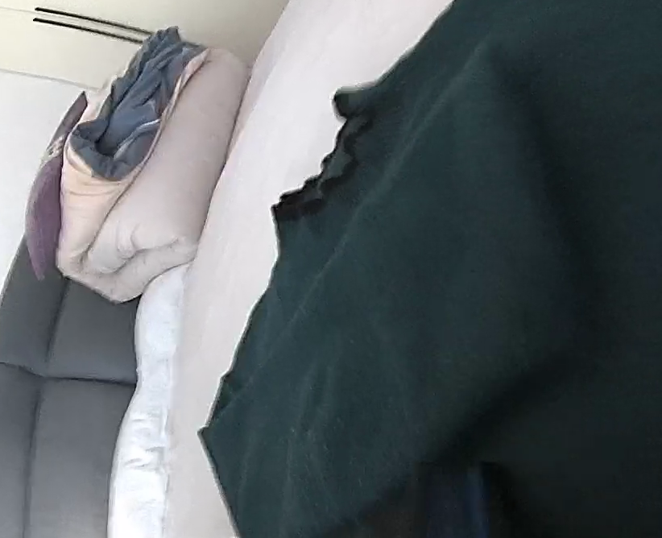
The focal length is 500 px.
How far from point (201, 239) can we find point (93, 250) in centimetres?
38.1

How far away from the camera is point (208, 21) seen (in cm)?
196.8

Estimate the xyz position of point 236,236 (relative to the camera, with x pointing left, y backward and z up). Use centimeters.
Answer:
(13.3, -68.3, 4.7)

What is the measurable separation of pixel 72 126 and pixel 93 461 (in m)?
0.913

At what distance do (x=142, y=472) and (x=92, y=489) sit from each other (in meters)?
0.365

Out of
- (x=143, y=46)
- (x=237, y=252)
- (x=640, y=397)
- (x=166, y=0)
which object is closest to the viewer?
(x=640, y=397)

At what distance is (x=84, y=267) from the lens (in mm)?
1368

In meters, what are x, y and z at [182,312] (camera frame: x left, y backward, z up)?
(0.375, -1.197, -0.096)

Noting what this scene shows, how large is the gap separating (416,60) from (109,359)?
1.491 metres

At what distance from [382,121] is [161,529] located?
3.270 feet

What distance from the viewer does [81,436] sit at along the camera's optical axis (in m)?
1.299

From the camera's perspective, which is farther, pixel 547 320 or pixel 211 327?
pixel 211 327

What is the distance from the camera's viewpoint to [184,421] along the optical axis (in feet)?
2.673

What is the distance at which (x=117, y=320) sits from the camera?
4.940 ft

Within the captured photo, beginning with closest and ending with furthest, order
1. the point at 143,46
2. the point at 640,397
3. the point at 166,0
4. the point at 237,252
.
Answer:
the point at 640,397 < the point at 237,252 < the point at 143,46 < the point at 166,0

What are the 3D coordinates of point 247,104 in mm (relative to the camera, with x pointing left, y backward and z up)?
(223, -1182, 410)

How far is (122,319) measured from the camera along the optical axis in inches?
59.39

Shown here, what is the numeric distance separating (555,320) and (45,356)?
164.1cm

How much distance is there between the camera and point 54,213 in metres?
1.169

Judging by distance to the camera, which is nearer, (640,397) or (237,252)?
(640,397)

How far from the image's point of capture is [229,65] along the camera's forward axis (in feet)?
4.347

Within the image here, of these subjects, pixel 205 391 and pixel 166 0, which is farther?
pixel 166 0

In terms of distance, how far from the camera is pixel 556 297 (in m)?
0.114
